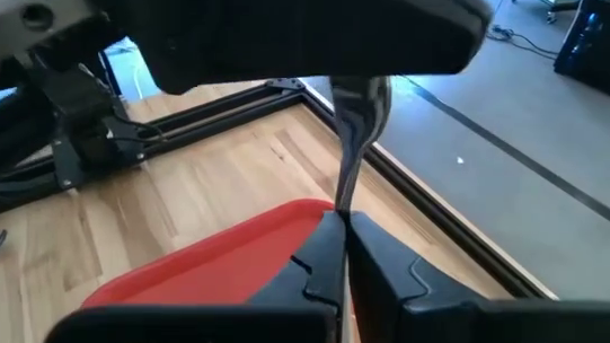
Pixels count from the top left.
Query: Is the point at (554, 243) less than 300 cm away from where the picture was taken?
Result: Yes
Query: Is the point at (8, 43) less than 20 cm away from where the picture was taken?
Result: Yes
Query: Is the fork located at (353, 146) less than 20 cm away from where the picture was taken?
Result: Yes
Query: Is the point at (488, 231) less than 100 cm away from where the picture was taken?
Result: No
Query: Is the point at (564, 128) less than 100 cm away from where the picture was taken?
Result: No
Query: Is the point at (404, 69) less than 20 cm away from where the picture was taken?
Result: Yes
